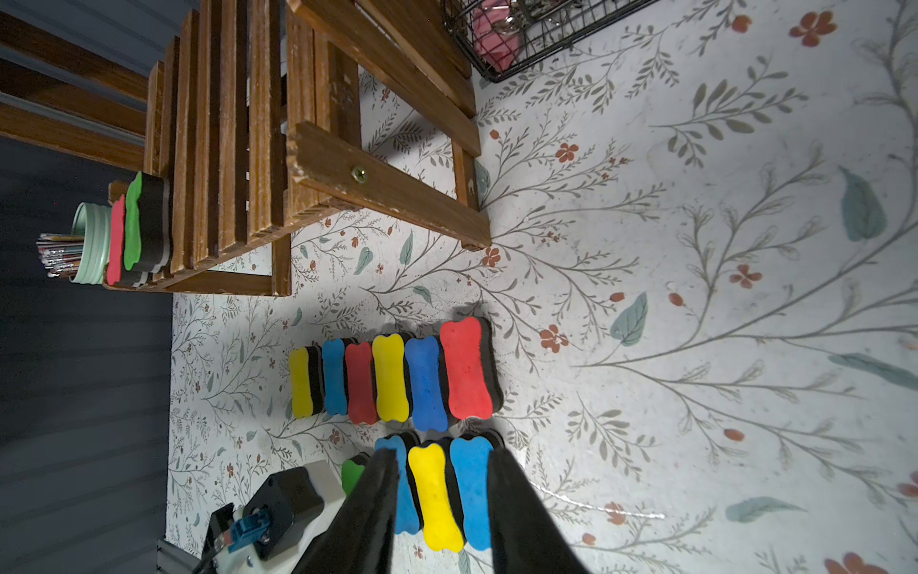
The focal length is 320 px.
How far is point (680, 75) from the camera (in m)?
0.20
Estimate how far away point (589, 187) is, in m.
0.23
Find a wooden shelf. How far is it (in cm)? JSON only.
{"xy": [238, 149], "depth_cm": 20.9}
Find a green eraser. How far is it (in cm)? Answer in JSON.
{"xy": [133, 219], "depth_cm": 25.3}
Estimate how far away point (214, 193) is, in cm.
23.0
